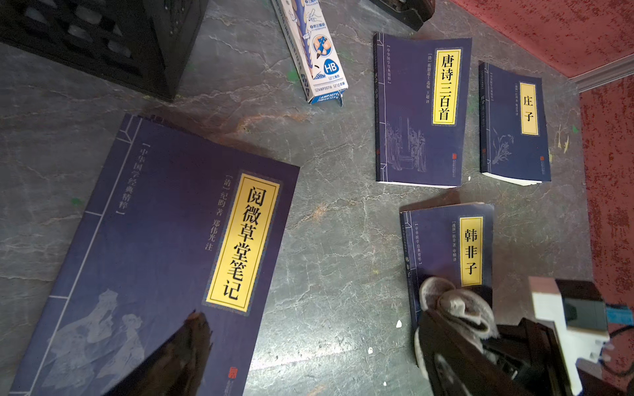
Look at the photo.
[request] I'd like to know the distance between pixel (289, 310) and pixel (496, 19).
A) 198.1cm B) 61.2cm C) 110.1cm D) 356.7cm
[reply] B)
[request] From the camera's point of view, how much farther is pixel (342, 66) than pixel (172, 168)?
A) 11.3cm B) 7.2cm C) 17.6cm
[reply] A)
[request] How far does the camera sit from pixel (233, 346)?
A) 8.3cm B) 16.2cm C) 4.2cm
[reply] B)
[request] How far into the scene is pixel (174, 360), counting from the camera?
A) 10.8cm B) 7.3cm
[reply] B)
[request] Is pixel (229, 102) located more distant from the camera compared to pixel (496, 19)?
A) Yes B) No
[reply] B)
[request] Pixel (172, 168) to pixel (342, 66), how far?
A) 92.0cm B) 57.1cm C) 22.0cm D) 35.4cm
[reply] C)
[request] distance from camera to pixel (289, 310)?
A) 43.5cm B) 22.2cm C) 85.1cm D) 166.6cm
[reply] B)
